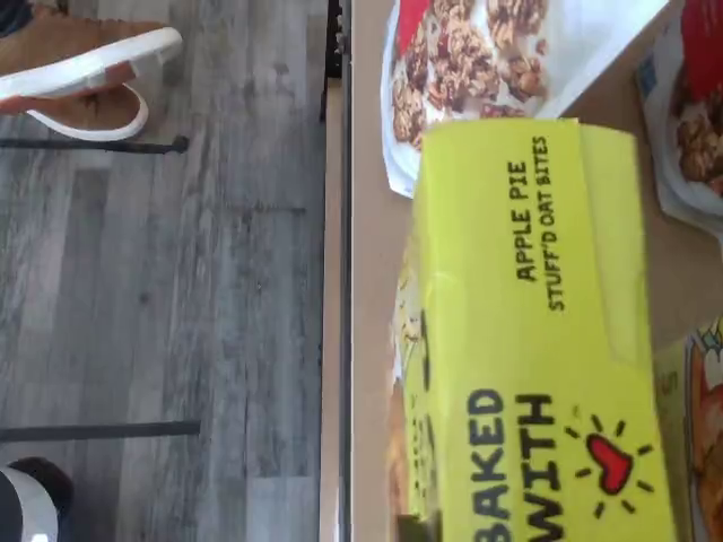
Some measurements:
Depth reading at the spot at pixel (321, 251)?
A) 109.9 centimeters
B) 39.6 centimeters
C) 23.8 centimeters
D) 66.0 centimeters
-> A
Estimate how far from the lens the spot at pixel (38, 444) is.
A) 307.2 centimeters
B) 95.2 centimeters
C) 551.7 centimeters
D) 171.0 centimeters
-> B
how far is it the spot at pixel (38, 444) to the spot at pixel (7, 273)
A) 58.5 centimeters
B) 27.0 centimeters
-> B
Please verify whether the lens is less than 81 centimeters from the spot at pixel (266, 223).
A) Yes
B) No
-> B
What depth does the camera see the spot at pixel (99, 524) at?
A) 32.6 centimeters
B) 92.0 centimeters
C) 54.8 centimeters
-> B
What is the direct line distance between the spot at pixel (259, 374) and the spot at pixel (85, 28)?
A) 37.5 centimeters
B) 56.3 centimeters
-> B
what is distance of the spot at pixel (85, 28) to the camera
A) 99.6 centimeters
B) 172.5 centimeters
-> A
